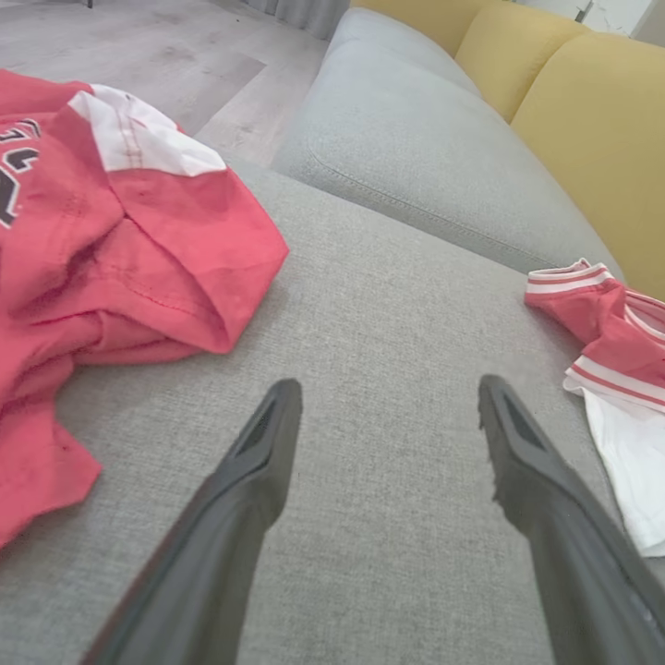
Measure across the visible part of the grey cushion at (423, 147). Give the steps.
True size ≈ 49.4 cm
Edges: (307, 99), (580, 212)
Apparent size = √((580 − 307)² + (212 − 99)²) = 295 px
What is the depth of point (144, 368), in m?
0.175
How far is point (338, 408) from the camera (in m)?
0.200
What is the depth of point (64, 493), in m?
0.124
